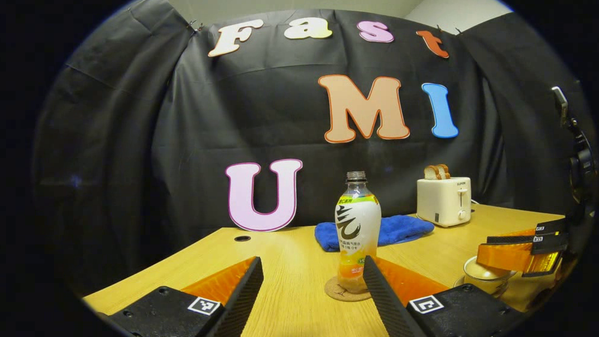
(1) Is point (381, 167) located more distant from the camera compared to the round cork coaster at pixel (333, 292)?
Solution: Yep
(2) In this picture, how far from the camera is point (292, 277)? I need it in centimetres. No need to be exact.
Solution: 30 centimetres
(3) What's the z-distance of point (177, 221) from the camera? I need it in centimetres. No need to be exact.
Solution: 65 centimetres
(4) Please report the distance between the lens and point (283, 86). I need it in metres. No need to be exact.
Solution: 0.69 metres
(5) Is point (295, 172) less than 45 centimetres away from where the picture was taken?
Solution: Nope
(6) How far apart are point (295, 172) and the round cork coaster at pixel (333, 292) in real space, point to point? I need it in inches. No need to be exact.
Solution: 20 inches
